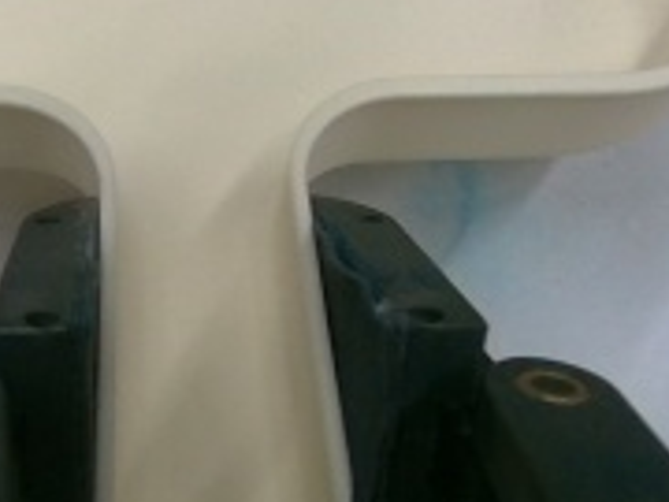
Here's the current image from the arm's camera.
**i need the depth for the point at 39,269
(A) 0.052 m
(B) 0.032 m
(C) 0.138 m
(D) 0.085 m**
(D)

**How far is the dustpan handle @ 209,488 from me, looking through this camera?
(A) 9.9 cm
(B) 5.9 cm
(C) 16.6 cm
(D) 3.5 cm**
(A)

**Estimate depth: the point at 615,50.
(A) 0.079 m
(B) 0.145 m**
(B)

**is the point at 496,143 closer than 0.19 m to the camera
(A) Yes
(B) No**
(A)

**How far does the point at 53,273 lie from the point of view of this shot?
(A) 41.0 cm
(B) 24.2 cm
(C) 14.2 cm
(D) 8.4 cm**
(D)

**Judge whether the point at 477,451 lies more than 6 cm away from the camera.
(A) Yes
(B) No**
(A)

